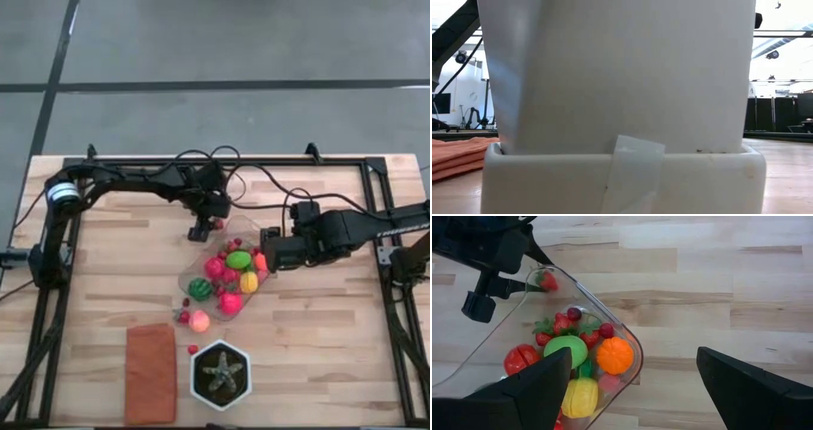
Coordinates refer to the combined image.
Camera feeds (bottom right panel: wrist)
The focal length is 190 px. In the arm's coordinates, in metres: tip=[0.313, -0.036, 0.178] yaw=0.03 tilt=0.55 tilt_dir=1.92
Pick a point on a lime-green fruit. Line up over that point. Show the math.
Lime-green fruit: at (577, 347)
Where the gripper would land: (652, 354)
Gap right in the image ≈ -0.101 m
Gap up in the image ≈ 0.007 m
Image right, in the arm's axes = (cos(yaw), sin(yaw)) = (cos(0.03), sin(0.03)) = (1.000, 0.030)
Image up, in the arm's axes = (-sin(yaw), cos(yaw)) = (-0.030, 1.000)
Move = gap right · image right + gap up · image up = -0.101 · (1.000, 0.030) + 0.007 · (-0.030, 1.000) = (-0.101, 0.004) m
Target = tip + move = (0.313, -0.036) + (-0.101, 0.004) = (0.212, -0.032) m
Length of the move = √((-0.101)² + 0.004²) = 0.101 m
Already lined up (within 0.02 m)? 0.101 ≥ 0.02, so no
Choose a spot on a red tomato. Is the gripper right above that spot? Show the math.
Red tomato: at (520, 359)
Where the gripper would land: (652, 354)
Gap right in the image ≈ -0.187 m
Gap up in the image ≈ -0.007 m
Image right, in the arm's axes = (cos(yaw), sin(yaw)) = (cos(0.03), sin(0.03)) = (1.000, 0.030)
Image up, in the arm's axes = (-sin(yaw), cos(yaw)) = (-0.030, 1.000)
Move = gap right · image right + gap up · image up = -0.187 · (1.000, 0.030) + (-0.007) · (-0.030, 1.000) = (-0.187, -0.013) m
Target = tip + move = (0.313, -0.036) + (-0.187, -0.013) = (0.126, -0.049) m
Length of the move = √((-0.187)² + (-0.013)²) = 0.187 m
Lined up (within 0.02 m)? 0.187 ≥ 0.02, so no
